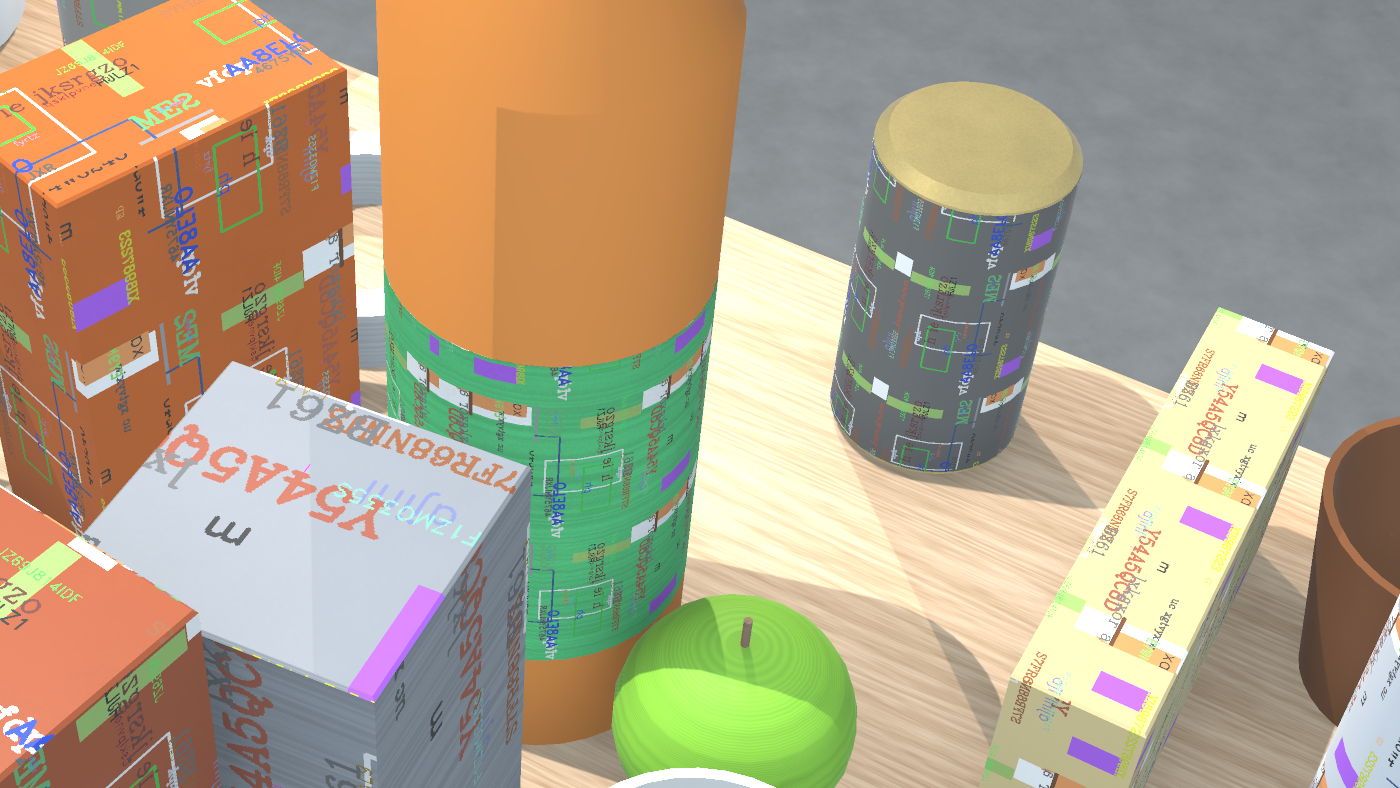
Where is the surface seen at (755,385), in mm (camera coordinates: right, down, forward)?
(20, -3, 759)

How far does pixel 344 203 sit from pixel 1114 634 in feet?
0.848

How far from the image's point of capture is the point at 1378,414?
2.008 meters

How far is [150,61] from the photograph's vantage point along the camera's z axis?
23.85 inches

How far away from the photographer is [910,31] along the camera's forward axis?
240.3cm

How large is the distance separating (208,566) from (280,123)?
0.213m

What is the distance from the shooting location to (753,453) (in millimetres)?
735

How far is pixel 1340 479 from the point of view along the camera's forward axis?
654 millimetres

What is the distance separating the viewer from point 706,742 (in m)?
0.580

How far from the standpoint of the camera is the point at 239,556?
0.424 m

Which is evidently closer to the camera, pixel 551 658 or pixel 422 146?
pixel 422 146

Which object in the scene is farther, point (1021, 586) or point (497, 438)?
point (1021, 586)

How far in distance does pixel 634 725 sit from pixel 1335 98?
1.967m

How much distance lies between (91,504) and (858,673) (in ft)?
0.786

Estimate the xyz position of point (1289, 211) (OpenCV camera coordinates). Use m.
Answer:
(0.609, -0.189, 2.220)

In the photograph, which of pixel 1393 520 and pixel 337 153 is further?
pixel 1393 520

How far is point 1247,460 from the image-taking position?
2.033 feet

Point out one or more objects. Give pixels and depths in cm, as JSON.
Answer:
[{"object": "can", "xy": [952, 274], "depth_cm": 66.8}]
